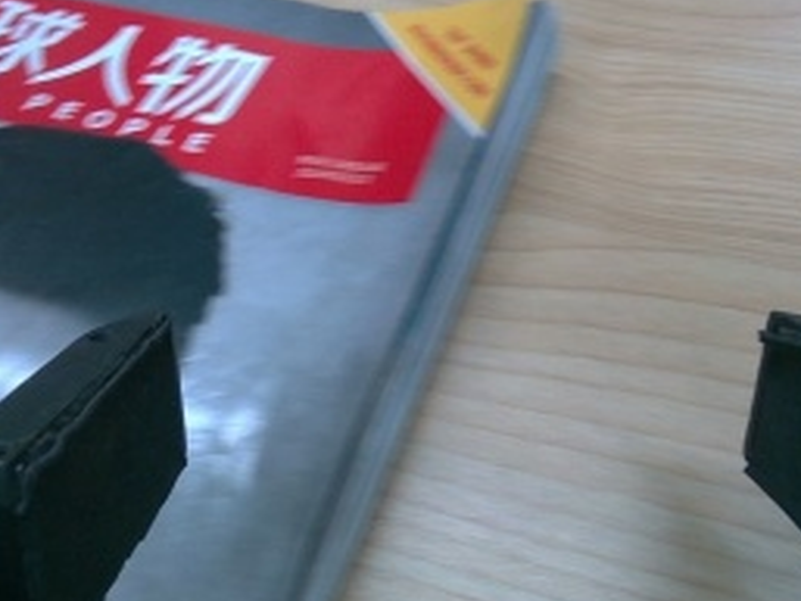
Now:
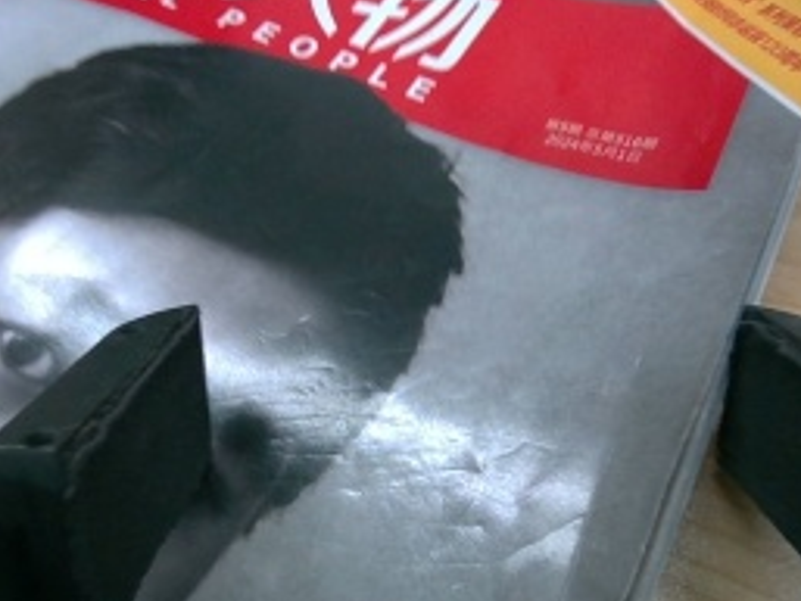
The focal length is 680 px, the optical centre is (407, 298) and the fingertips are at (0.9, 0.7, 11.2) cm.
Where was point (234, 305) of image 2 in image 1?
[31, 345]
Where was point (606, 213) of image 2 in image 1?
[339, 229]
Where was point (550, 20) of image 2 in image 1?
[307, 71]
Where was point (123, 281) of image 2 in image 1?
out of view
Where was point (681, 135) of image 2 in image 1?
[400, 158]
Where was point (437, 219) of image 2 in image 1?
[204, 251]
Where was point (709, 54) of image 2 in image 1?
[425, 89]
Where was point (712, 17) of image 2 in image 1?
[430, 57]
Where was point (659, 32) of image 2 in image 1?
[390, 73]
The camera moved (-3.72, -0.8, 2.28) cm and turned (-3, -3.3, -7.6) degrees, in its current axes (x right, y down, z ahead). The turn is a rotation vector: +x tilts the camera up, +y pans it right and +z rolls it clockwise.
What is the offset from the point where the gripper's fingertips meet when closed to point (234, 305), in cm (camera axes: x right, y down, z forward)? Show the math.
Same point in image 1: (31, 345)
Lens distortion: small
Without the rotation = (31, 345) rotated by (3, 3.3, 7.6) degrees = (80, 262)
Parallax in x = 80 - 234 = -154 px
Pixels from centre = 80 - 407 = -327 px
Depth = (focal length * move right - pixels from centre * move ahead) / parallax = (680 * (-3.72) - (-327) * 2.28) / (-154) = (-2529.6 - (-745.56)) / (-154) = -1784.04 / (-154) = 11.6 cm
Right of the camera = (x - centre x) * depth / focal length = (234 - 407) * 11.6 / 680 = -3.0 cm
Down from the camera = (y - centre y) * depth / focal length = (305 - 298) * 11.6 / 680 = 0.1 cm
From the fingertips = (right, down, depth) - fingertips = (-3.0, 0.1, 11.6) - (0.9, 0.7, 11.2) = (-3.9, -0.6, 0.4) cm
Would closing now pinch that exact spot? maybe
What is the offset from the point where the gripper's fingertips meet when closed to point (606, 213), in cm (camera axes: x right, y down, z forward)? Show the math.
Same point in image 1: (339, 229)
Lens distortion: small
Without the rotation = (339, 229) rotated by (3, 3.3, 7.6) degrees = (390, 187)
Parallax in x = 390 - 606 = -216 px
Pixels from centre = 390 - 407 = -17 px
Depth = (focal length * move right - pixels from centre * move ahead) / parallax = (680 * (-3.72) - (-17) * 2.28) / (-216) = (-2529.6 - (-38.76)) / (-216) = -2490.84 / (-216) = 11.5 cm
Right of the camera = (x - centre x) * depth / focal length = (606 - 407) * 11.5 / 680 = 3.4 cm
Down from the camera = (y - centre y) * depth / focal length = (213 - 298) * 11.5 / 680 = -1.4 cm
From the fingertips = (right, down, depth) - fingertips = (3.4, -1.4, 11.5) - (0.9, 0.7, 11.2) = (2.5, -2.1, 0.3) cm
Would closing now pinch that exact spot? no
